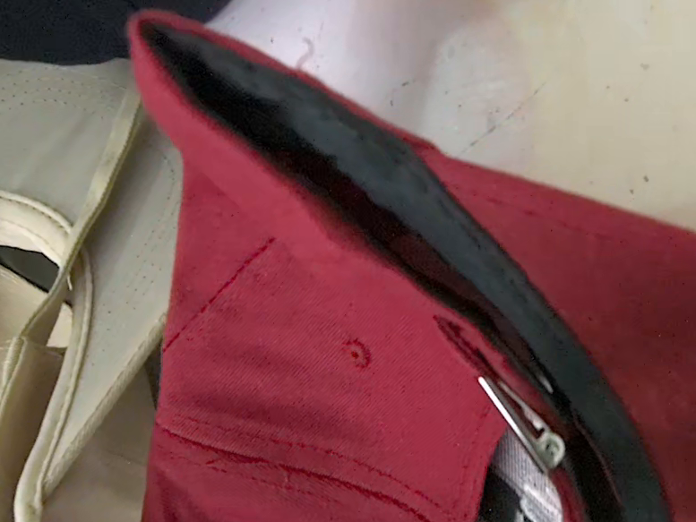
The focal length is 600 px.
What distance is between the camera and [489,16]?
0.532 ft

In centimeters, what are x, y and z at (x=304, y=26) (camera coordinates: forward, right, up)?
(22.3, -1.3, 7.9)

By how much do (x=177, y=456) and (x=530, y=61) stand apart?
0.497ft

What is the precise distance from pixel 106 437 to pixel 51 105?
140 millimetres

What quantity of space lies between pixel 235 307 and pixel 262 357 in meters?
0.016

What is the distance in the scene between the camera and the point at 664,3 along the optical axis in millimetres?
125

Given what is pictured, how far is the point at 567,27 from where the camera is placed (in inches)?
5.68

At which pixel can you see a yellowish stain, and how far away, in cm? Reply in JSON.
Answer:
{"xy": [616, 34], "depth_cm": 13.4}

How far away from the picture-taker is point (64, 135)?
0.280 metres

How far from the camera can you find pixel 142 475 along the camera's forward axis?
0.228 metres

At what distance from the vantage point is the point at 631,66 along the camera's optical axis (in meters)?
0.132

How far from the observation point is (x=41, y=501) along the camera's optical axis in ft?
0.659

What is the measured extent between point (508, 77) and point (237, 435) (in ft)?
0.413

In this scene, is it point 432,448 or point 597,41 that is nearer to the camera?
point 597,41

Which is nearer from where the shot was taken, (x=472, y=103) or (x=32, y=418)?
(x=472, y=103)

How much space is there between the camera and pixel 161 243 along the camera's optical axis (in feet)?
0.761

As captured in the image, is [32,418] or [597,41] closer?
[597,41]

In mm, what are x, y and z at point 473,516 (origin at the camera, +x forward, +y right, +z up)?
(164, 35, -65)
